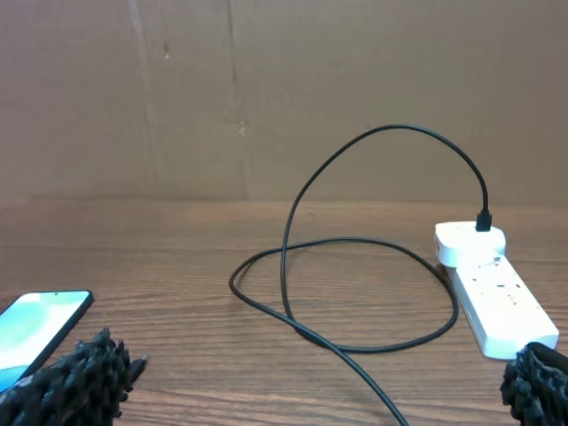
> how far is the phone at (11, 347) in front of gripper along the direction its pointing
19.0 centimeters.
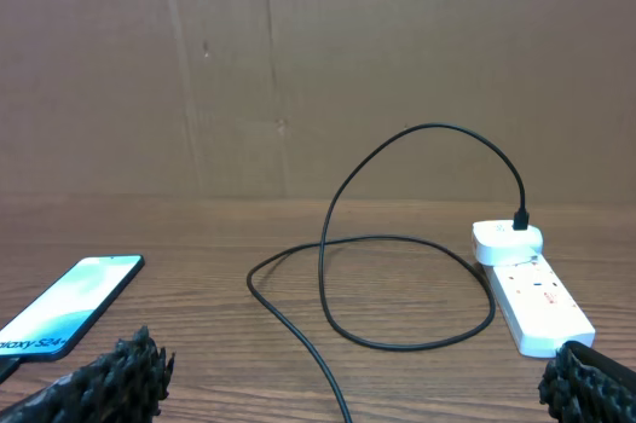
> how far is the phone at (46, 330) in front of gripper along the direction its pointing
20.7 centimeters.
